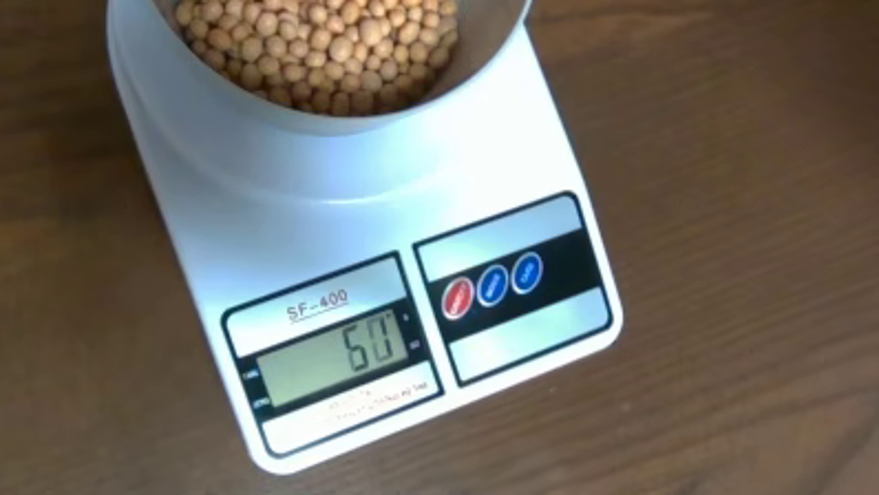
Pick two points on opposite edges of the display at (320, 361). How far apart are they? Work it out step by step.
Physical size ≈ 5.1 cm
Edge pixels: (266, 382), (400, 332)
Apparent size = √((400 - 266)² + (382 - 332)²) = 143 px
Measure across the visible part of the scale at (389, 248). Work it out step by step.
Physical size ≈ 15.0 cm
Edge pixels: (166, 221), (544, 84)
Apparent size = √((544 - 166)² + (221 - 84)²) = 402 px
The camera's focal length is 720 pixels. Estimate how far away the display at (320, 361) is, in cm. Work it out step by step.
Distance from the camera = focal length · physical size / apparent size = 720 · 5.1 / 143 = 25.7 cm
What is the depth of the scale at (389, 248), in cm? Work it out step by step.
Distance from the camera = focal length · physical size / apparent size = 720 · 15.0 / 402 = 26.9 cm
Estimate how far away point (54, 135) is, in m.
0.26
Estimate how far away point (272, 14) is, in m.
0.22
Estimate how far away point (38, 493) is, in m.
0.25
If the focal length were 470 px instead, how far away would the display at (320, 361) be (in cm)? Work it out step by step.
Distance from the camera = focal length · physical size / apparent size = 470 · 5.1 / 143 = 16.8 cm
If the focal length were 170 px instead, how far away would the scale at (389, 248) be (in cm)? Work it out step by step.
Distance from the camera = focal length · physical size / apparent size = 170 · 15.0 / 402 = 6.3 cm
